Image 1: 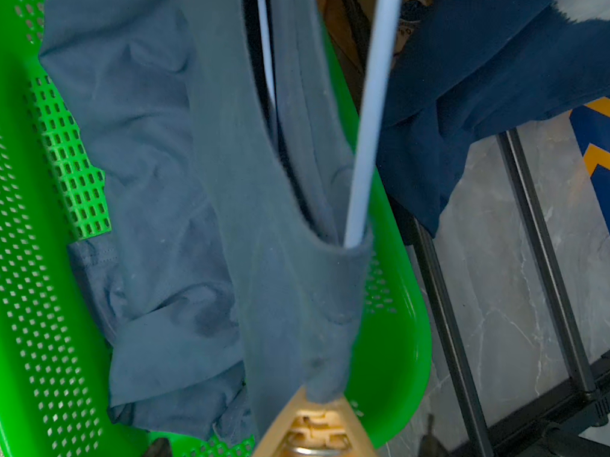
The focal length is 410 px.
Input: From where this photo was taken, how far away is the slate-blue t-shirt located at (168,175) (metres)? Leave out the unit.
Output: 0.292
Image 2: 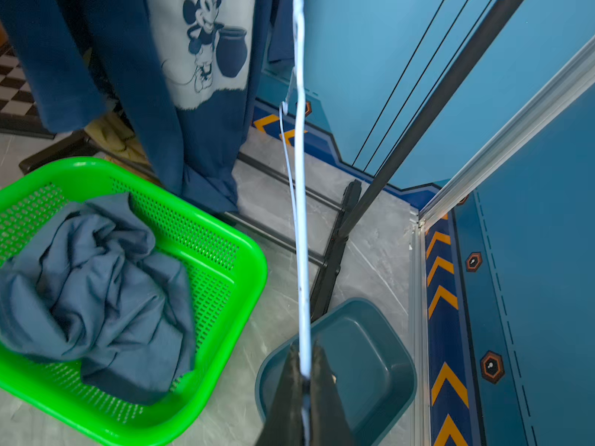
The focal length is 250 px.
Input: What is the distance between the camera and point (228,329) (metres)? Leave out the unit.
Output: 0.355
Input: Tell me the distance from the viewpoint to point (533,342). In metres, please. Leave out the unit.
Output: 0.354
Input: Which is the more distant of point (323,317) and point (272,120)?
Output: point (272,120)
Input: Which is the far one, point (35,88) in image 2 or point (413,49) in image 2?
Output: point (413,49) in image 2
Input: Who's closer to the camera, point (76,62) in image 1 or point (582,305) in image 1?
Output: point (76,62) in image 1
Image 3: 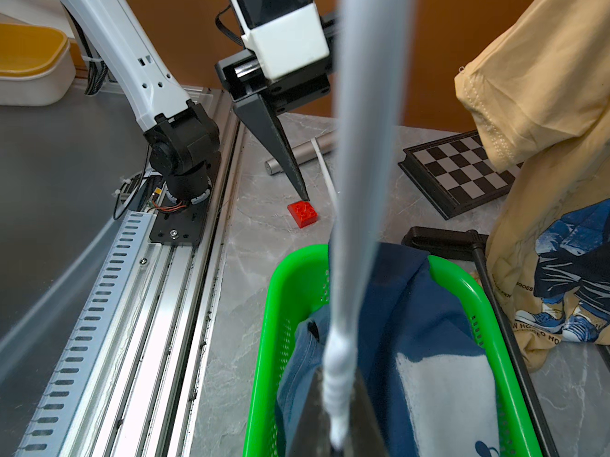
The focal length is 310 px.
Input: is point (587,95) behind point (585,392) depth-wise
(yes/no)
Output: no
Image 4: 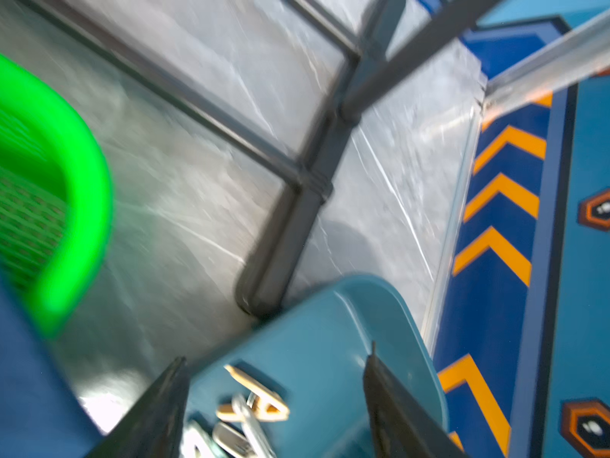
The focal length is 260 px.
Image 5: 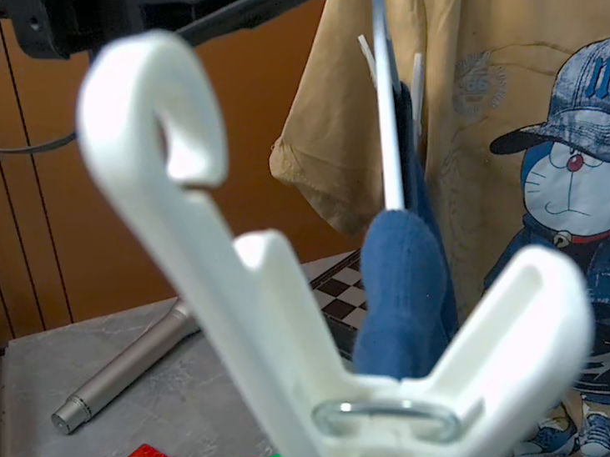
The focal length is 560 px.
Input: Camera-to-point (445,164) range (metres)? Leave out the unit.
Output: 0.381
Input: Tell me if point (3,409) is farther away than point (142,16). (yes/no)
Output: yes
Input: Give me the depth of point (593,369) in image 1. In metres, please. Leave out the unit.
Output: 0.490
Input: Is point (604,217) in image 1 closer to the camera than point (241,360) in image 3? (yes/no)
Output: no
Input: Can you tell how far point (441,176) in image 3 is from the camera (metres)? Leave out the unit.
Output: 0.579
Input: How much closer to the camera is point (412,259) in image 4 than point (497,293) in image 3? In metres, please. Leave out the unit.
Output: 0.086
